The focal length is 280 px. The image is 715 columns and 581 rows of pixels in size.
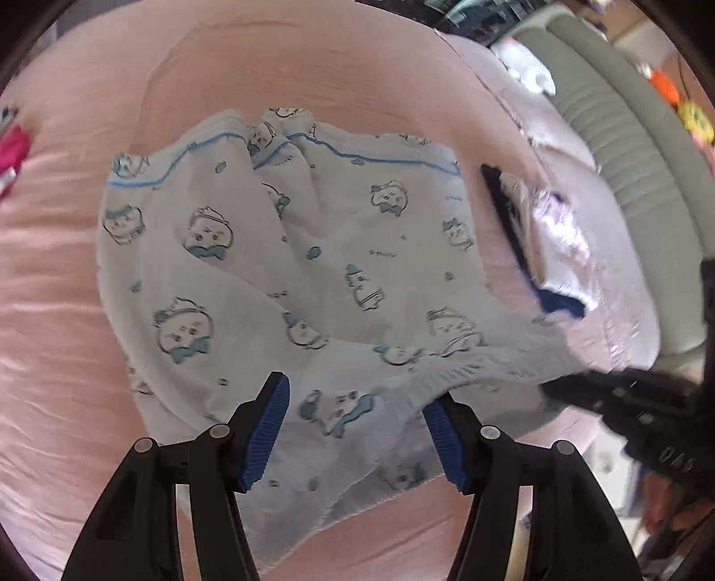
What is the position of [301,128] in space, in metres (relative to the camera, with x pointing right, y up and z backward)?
(-0.055, 0.184, -0.243)

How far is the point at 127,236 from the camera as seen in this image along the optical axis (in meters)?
0.154

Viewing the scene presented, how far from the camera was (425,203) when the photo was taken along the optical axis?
27.6 cm

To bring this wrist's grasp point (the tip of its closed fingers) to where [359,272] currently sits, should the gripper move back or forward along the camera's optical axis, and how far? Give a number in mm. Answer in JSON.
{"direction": "forward", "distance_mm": 96}

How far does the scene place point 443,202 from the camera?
0.933 feet

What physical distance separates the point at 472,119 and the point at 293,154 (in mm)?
402

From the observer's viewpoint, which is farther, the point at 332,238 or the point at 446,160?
the point at 446,160

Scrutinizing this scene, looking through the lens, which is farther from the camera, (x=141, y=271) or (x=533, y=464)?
(x=141, y=271)

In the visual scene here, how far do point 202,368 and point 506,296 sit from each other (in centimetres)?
31.8

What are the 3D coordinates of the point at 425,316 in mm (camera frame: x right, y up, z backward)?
(62, -11, -237)

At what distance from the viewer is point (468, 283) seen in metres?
0.266

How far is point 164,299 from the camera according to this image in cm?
15.3

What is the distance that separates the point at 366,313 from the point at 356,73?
0.370 meters

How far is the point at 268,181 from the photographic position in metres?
0.215

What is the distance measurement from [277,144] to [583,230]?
65.2 centimetres

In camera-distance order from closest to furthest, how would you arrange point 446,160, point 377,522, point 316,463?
point 316,463 < point 377,522 < point 446,160

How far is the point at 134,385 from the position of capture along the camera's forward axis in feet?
0.449

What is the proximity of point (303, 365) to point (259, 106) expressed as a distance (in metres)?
0.269

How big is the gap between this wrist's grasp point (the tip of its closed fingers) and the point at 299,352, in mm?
55

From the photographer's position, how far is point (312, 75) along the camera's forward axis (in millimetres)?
275

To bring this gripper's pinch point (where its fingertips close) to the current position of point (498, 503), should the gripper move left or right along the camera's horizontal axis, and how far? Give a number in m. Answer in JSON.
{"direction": "right", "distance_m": 0.035}

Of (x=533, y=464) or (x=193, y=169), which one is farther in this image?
(x=193, y=169)

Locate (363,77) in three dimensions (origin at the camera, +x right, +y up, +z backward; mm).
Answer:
(14, 343, -315)

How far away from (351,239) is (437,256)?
0.090 meters

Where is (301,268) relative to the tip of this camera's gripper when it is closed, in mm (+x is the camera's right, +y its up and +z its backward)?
(-40, 62, -77)

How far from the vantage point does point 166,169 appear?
0.176 m

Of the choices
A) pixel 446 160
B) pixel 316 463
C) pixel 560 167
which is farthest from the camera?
pixel 560 167
